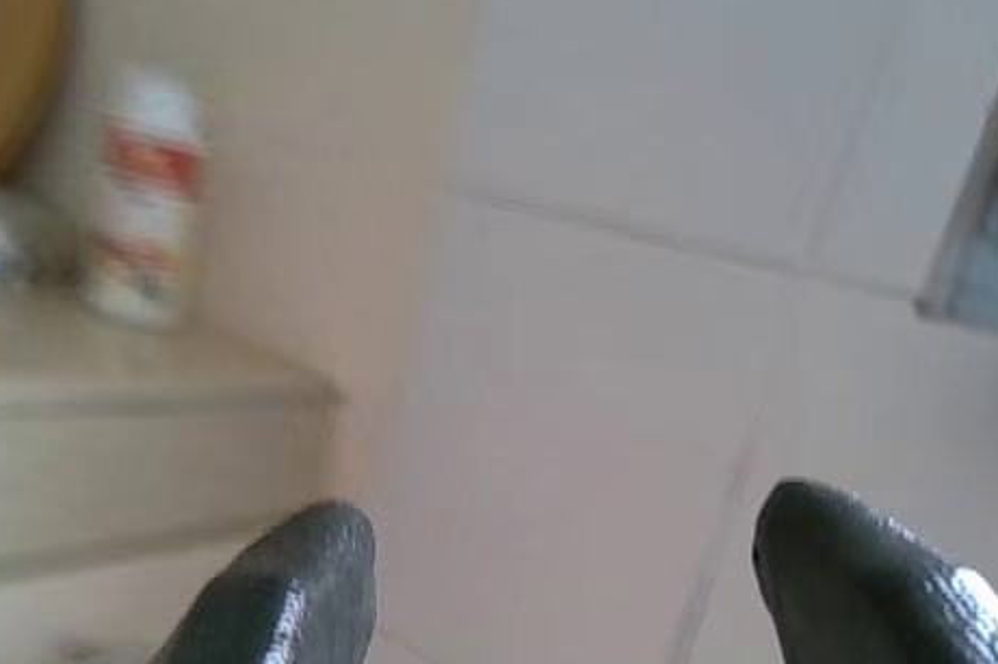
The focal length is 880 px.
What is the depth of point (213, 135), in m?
0.595
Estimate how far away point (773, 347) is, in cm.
40.4
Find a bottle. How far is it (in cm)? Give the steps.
Pixel: (152, 148)
Endpoints: (97, 194), (198, 203)
Span in pixels = √((198 − 97)² + (203 − 194)²) = 101 px
Actual span ≈ 5.9 cm
Depth = focal length × actual span / span in pixels = 880 × 5.9 / 101 = 51.4 cm
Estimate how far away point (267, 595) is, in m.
0.072
